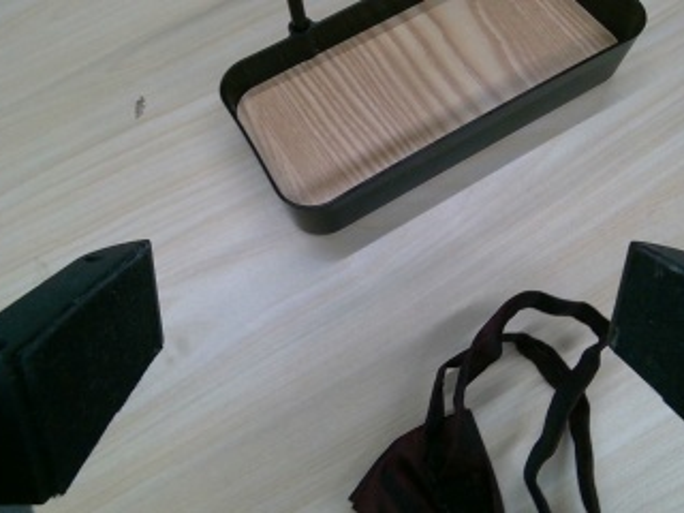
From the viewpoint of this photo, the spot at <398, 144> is 233 mm away.
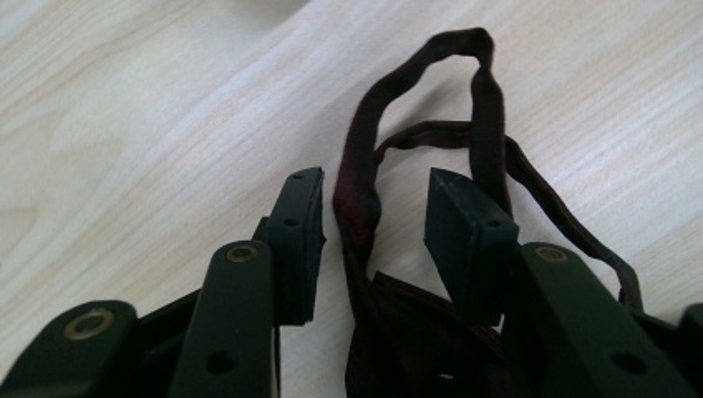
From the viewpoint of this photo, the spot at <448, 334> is 99 mm away.
